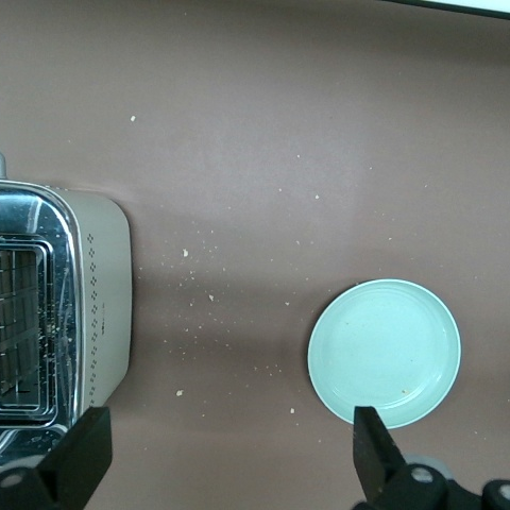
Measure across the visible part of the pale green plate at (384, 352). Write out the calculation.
Physical span ≈ 20.2 cm
Edges: (308, 342), (460, 363)
Span in the image = √((460 - 308)² + (363 - 342)²) = 153 px
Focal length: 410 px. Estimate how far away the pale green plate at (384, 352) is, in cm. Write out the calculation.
Distance = focal length × physical span / span in the image = 410 × 20.2 / 153 = 54.1 cm
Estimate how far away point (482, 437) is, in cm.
56.8
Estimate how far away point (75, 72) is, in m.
0.497
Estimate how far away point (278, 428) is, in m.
0.554
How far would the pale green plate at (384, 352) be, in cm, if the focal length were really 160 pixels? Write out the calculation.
Distance = focal length × physical span / span in the image = 160 × 20.2 / 153 = 21.1 cm
